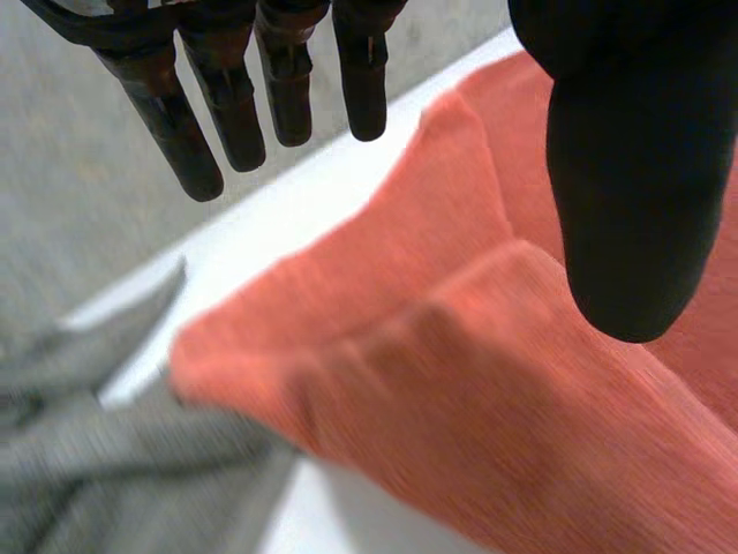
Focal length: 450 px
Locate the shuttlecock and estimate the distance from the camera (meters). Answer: No shuttlecock in view, so I can't say.
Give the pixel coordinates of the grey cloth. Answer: (104,450)
